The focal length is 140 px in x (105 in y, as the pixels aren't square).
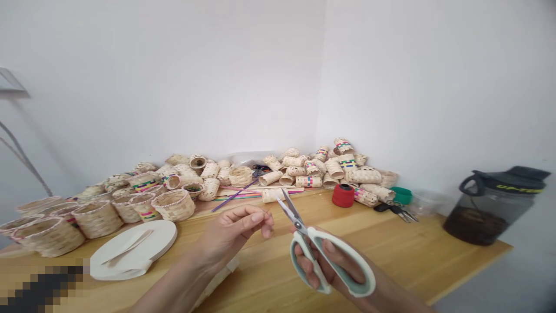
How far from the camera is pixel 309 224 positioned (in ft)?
1.342

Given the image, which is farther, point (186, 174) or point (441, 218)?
point (186, 174)

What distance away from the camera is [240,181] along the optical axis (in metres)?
0.581

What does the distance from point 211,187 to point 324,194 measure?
457mm

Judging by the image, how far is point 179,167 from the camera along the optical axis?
60.7 cm

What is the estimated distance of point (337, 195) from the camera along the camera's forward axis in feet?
1.567

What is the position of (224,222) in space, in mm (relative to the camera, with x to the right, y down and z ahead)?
(-76, 125, 199)

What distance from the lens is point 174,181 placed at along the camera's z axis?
0.511m

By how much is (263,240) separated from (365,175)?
442 mm

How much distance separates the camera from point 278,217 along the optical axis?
0.437m

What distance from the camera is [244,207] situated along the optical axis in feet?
0.688

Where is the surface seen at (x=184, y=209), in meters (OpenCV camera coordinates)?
(-0.284, 0.217, 0.426)

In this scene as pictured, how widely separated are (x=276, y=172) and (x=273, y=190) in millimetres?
165

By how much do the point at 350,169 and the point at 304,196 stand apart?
24.5cm

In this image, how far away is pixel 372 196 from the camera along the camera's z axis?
0.459m

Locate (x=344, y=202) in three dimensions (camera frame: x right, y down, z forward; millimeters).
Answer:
(235, 209, 473)

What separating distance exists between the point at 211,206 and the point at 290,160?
0.423 metres

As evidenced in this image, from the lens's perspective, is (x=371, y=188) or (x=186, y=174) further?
(x=186, y=174)

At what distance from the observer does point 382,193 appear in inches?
18.67

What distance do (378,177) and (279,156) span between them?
513 millimetres
